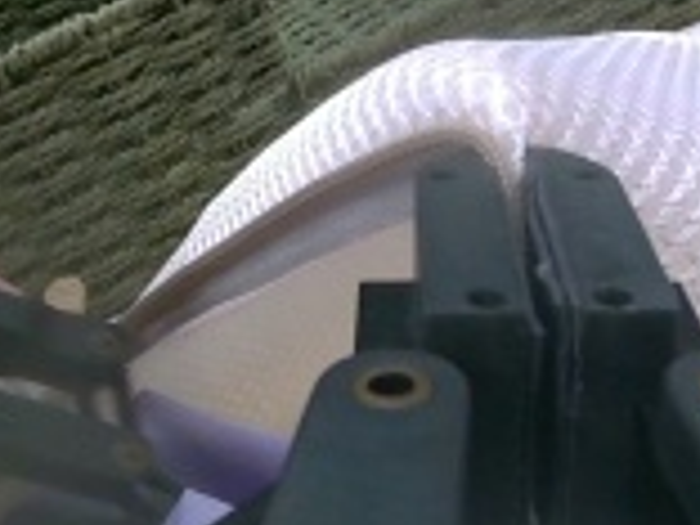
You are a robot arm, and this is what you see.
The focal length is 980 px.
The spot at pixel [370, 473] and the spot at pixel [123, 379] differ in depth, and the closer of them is the spot at pixel [370, 473].
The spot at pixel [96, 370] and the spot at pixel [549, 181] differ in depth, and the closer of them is the spot at pixel [549, 181].
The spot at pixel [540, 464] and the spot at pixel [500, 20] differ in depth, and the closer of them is the spot at pixel [540, 464].
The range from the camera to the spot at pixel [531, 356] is 81 millimeters.
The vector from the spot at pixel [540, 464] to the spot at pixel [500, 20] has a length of 290 millimeters.
